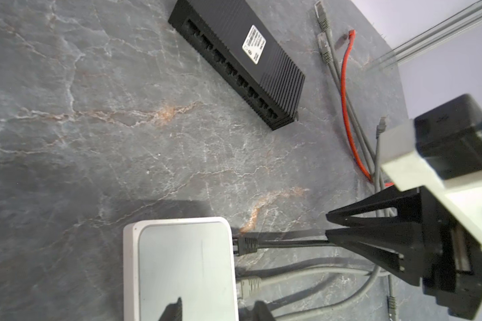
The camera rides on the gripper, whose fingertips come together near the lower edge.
required fingertip move to reach the black finned box at pixel 212,18 ... 0 centimeters right, 12 centimeters up, 16 centimeters forward
